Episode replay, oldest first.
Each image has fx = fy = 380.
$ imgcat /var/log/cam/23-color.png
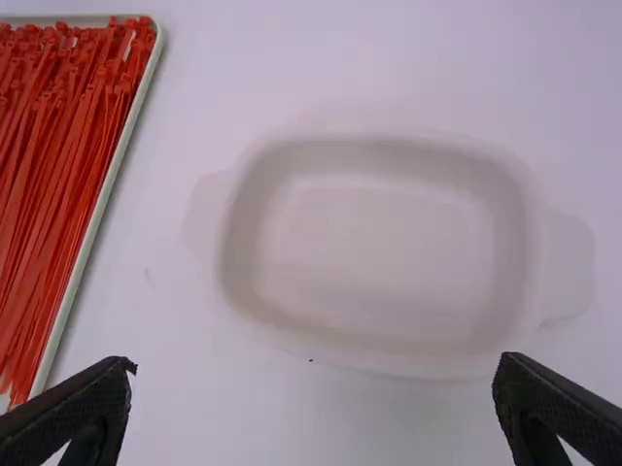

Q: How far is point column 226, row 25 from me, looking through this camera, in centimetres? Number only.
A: 35.3
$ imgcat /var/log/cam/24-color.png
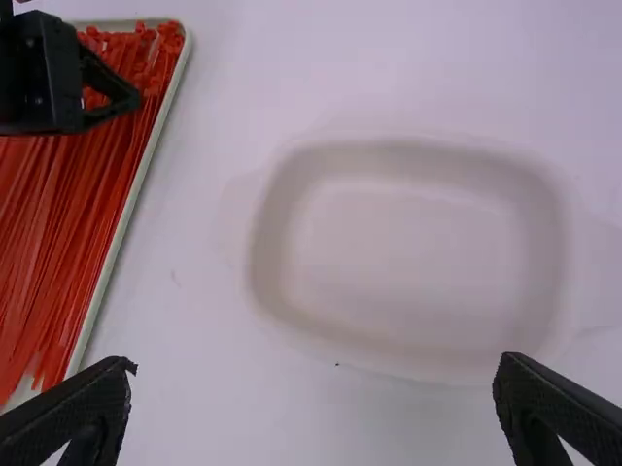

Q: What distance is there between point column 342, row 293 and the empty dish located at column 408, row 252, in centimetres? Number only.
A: 5.3
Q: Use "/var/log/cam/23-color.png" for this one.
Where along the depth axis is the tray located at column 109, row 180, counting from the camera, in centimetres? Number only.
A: 31.1
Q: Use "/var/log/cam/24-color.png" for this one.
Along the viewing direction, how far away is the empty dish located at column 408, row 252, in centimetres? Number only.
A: 25.9
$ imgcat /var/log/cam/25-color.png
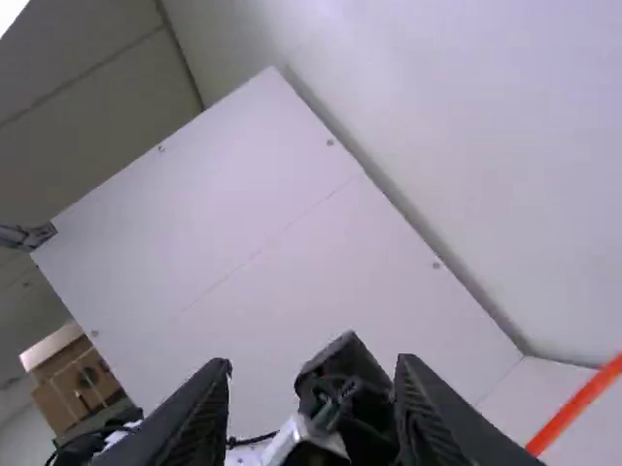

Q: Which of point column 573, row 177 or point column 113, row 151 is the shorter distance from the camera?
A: point column 573, row 177
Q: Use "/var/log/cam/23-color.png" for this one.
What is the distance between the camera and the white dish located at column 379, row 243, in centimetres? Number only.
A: 26.2
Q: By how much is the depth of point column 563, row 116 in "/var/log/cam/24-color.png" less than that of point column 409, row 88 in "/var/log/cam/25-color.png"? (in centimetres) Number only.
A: 42.4
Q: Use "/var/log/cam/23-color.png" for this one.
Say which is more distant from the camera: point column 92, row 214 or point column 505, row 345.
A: point column 92, row 214
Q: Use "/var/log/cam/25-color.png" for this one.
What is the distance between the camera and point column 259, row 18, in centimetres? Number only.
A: 101.0
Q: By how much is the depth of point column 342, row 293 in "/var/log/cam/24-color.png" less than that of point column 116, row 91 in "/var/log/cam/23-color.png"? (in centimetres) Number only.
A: 6.3
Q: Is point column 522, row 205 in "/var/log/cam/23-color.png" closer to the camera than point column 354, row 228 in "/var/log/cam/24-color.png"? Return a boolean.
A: True
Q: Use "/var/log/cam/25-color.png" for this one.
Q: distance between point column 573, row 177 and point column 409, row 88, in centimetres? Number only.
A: 31.3
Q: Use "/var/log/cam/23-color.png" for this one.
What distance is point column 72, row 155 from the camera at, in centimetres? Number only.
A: 32.4
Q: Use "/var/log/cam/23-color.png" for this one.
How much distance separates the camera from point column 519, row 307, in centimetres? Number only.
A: 20.2
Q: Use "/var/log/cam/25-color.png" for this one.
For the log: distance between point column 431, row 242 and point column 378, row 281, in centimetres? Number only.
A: 18.1
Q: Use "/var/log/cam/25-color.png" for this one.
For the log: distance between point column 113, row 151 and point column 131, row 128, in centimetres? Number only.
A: 17.2
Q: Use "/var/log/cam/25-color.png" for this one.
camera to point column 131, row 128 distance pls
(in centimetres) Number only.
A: 214.8
